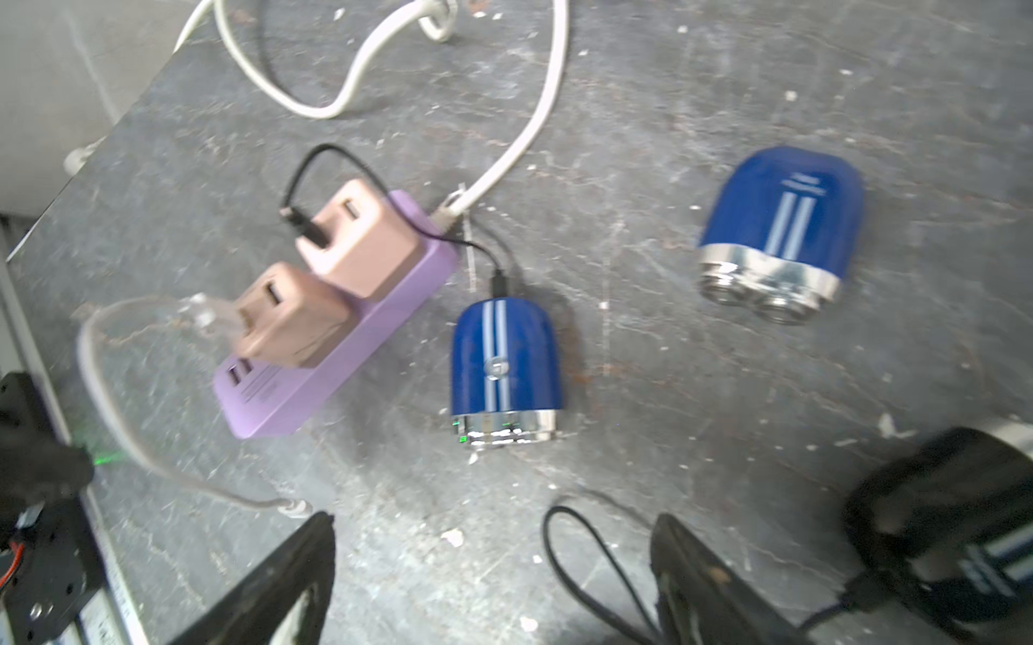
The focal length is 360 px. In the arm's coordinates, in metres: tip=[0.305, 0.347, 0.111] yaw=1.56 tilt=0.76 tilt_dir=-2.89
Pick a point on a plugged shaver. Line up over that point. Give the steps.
Plugged shaver: pixel (505, 367)
Spot straight below the gripper: (544, 479)
Error right in the picture ≈ -0.014 m
Error up in the picture ≈ 0.049 m
Picture right, in the arm's axes = (cos(yaw), sin(yaw)) = (cos(1.56), sin(1.56)) = (0.011, 1.000)
Picture up, in the arm's axes = (-sin(yaw), cos(yaw)) = (-1.000, 0.011)
Move = error right * picture right + error up * picture up = -0.014 * (0.011, 1.000) + 0.049 * (-1.000, 0.011) = (-0.049, -0.013) m
Target = tip + move = (0.305, 0.347) + (-0.049, -0.013) = (0.256, 0.334) m
Distance to move = sqrt((-0.049)^2 + (-0.013)^2) = 0.051 m
Lined up already (within 0.02 m)? 0.051 >= 0.02, so no
